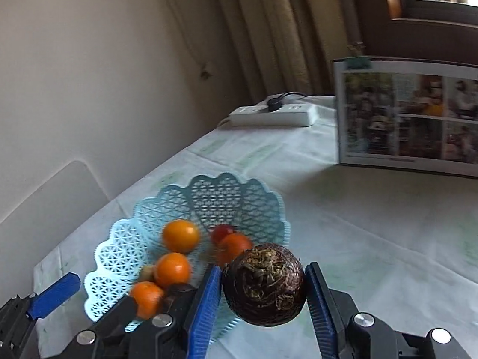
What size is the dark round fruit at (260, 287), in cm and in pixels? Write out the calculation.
Real size ≈ 3.8 cm
Edges: (225, 297), (305, 275)
Size in pixels = √((305 − 225)² + (297 − 275)²) = 83 px
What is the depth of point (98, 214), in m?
0.429
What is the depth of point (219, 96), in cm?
84.2
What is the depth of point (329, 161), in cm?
36.8
